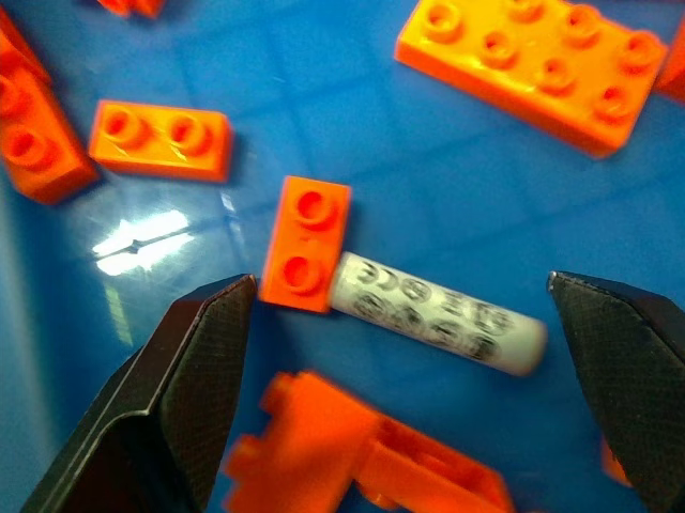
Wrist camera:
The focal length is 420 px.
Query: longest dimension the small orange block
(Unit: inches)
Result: about 1.2 in
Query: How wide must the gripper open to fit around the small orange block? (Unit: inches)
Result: about 0.7 in
